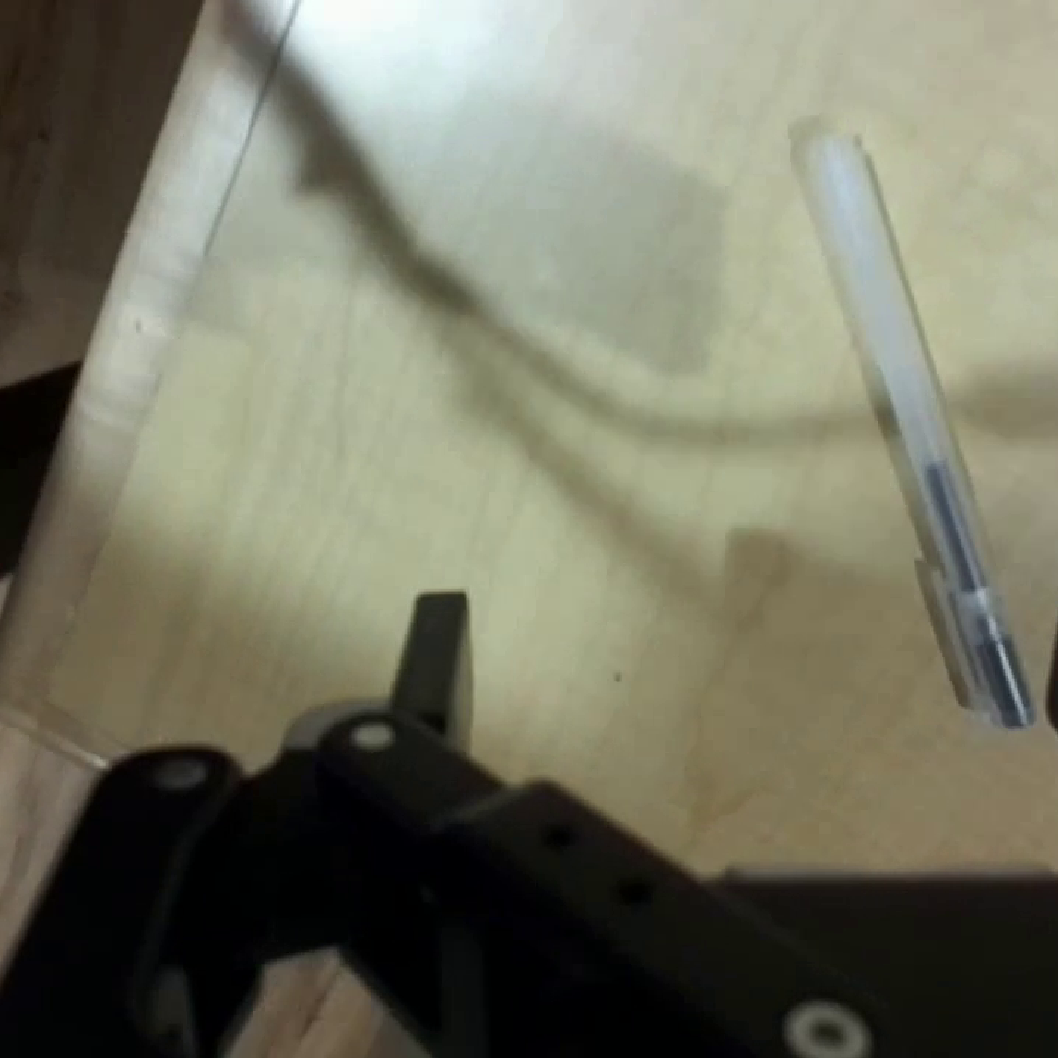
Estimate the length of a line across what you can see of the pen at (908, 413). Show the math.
True size ~ 14.4 cm
Opposite edges: (822, 125), (1003, 727)
Size in pixels = sqrt((1003 - 822)**2 + (727 - 125)**2) = 629 px
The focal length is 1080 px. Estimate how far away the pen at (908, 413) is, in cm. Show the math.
Distance = focal length * true size / size in pixels = 1080 * 14.4 / 629 = 24.7 cm
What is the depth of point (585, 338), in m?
0.251
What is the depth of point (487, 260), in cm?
25.0
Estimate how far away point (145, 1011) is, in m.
0.079
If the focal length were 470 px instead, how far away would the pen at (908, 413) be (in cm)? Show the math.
Distance = focal length * true size / size in pixels = 470 * 14.4 / 629 = 10.8 cm
